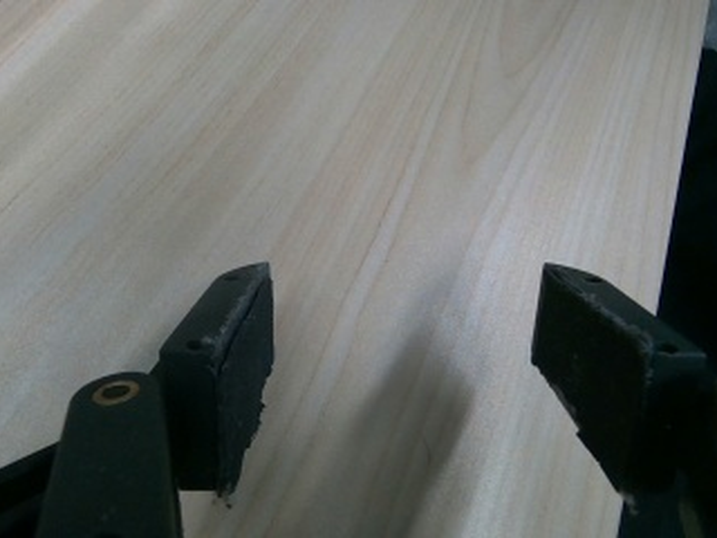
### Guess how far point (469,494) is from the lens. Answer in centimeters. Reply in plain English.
Maybe 11.6 centimetres.

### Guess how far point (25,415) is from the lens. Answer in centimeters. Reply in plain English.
Maybe 10.1 centimetres.

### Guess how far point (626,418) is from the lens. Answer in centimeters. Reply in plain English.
Maybe 7.0 centimetres.

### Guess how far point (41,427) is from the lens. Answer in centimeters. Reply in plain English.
Maybe 10.1 centimetres.

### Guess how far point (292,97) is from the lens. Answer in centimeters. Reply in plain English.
Maybe 14.1 centimetres.

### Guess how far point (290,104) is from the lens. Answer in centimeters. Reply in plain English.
Maybe 14.0 centimetres.

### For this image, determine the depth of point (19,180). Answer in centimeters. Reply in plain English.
It's about 11.7 centimetres away.

